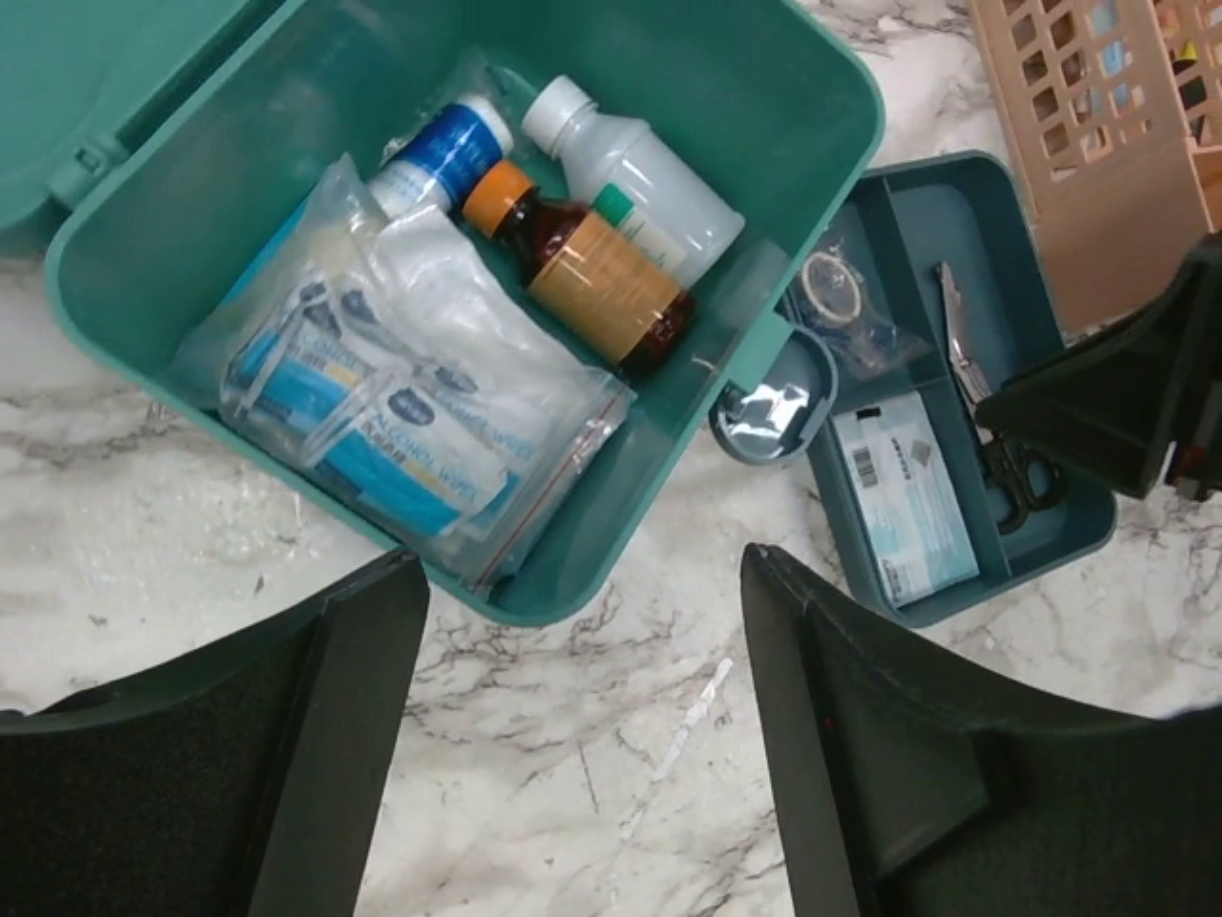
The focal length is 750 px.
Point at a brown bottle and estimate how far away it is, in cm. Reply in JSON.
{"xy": [592, 277], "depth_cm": 29.6}
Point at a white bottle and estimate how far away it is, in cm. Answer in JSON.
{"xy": [621, 170], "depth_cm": 30.5}
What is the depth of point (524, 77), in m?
0.327
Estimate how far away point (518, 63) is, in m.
0.321
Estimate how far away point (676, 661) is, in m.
0.336
